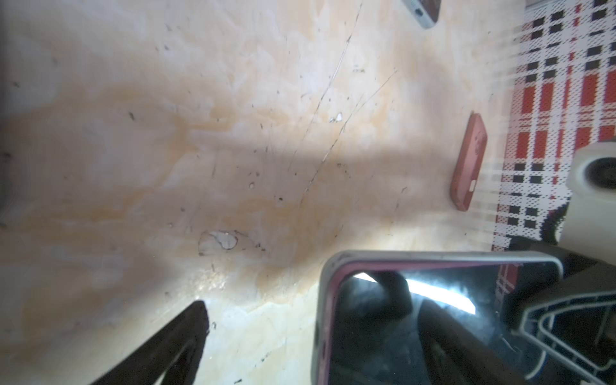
### I'm wondering how far the spot at pixel column 544, row 143 is from the spot at pixel column 84, row 189. Give it in meters. Round it. Just the number.
0.84

### Which is farther out, the spot at pixel column 72, row 186 or the spot at pixel column 556, row 105?
spot at pixel column 556, row 105

### Compute the depth difference, the spot at pixel column 472, row 315 minus the spot at pixel column 73, row 161. Give it in meters. Round it. Just the number.
0.03

### Depth of the spot at pixel column 84, row 189 from the viewer? Give it in meters. Round it. Just the number.
0.09

### What's the depth to the spot at pixel column 544, row 143? Give it in meters. Round it. Just the number.
0.56

### How far does the spot at pixel column 102, row 158 lie from the point of view of this shot? Give it in meters. Round it. Just the number.
0.09

### Could you tell me how far apart the spot at pixel column 472, row 315 and the spot at pixel column 556, row 105 really are? Give it in meters. Round it. Just the number.
0.73

